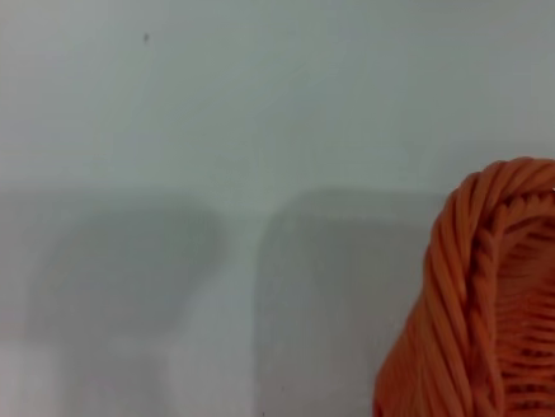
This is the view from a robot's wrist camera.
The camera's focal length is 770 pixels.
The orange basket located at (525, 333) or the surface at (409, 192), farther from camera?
Of the orange basket located at (525, 333) and the surface at (409, 192), the one farther from the camera is the surface at (409, 192).
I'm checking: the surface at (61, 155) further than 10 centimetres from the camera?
Yes.
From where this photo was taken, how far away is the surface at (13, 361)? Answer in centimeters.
From the look of it, the surface at (13, 361) is 24.7 centimetres from the camera.
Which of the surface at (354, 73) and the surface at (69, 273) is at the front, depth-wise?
Comparing the surface at (354, 73) with the surface at (69, 273), the nearer to the camera is the surface at (69, 273).
